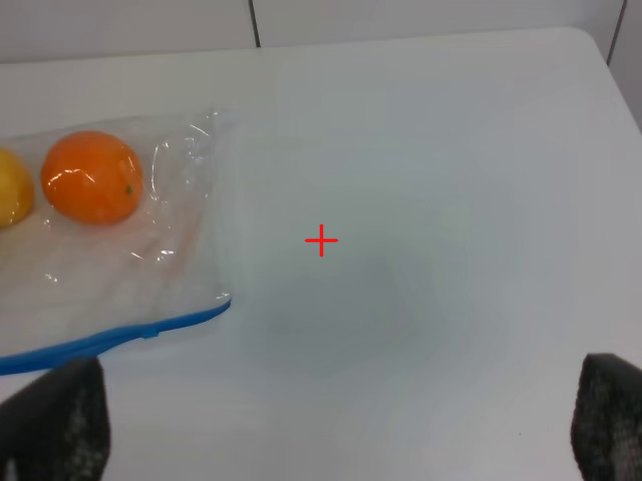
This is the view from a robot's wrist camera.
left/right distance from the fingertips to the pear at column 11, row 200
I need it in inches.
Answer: Approximately 9.3 inches to the left.
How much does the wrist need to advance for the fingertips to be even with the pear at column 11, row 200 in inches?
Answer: About 14.4 inches along the axis.
